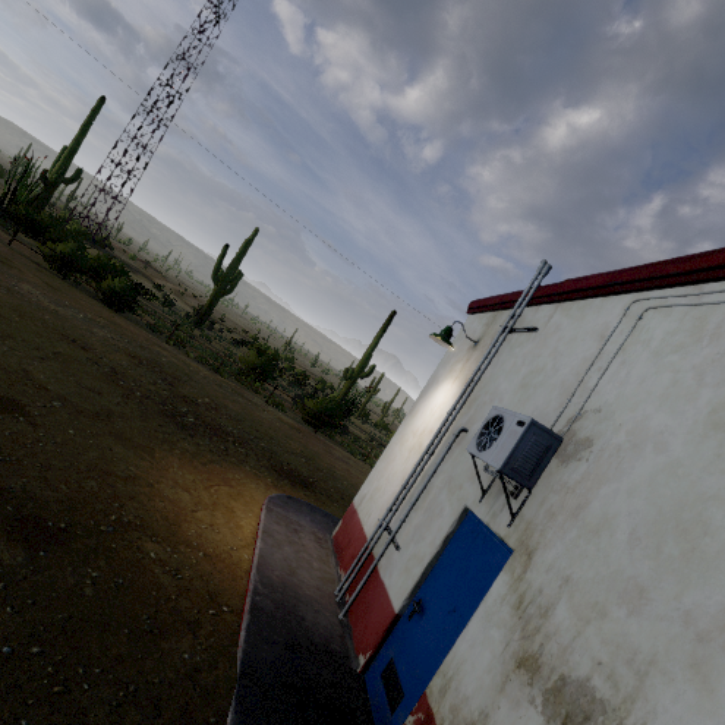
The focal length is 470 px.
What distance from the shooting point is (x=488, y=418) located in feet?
15.3

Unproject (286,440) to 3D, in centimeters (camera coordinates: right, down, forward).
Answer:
(-233, 245, 1423)

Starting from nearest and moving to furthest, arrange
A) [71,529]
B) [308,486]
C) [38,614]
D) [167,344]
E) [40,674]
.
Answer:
[40,674] → [38,614] → [71,529] → [308,486] → [167,344]

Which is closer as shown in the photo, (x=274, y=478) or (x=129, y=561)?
(x=129, y=561)

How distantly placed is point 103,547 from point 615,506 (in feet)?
15.2

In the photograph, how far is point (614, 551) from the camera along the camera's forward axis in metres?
2.96

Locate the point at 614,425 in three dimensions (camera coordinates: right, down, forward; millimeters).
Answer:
(1996, 517, 3661)

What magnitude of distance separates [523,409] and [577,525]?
5.87 feet

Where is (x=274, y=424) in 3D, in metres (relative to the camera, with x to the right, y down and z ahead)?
(-3.02, 2.21, 16.07)

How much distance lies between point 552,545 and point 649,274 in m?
2.59

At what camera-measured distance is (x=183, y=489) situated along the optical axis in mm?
6813

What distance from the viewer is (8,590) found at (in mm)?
3408

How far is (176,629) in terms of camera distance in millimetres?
4017

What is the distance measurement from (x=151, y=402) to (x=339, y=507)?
475 centimetres

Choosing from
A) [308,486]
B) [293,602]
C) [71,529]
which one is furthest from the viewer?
[308,486]

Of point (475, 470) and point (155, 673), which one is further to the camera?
point (475, 470)

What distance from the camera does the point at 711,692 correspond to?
2.05 m

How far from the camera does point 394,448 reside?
805cm

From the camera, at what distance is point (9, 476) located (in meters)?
4.73

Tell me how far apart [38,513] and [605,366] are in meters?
5.51

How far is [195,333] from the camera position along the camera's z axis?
34.7 metres

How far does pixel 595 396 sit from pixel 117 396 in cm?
839

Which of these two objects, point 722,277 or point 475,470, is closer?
point 722,277
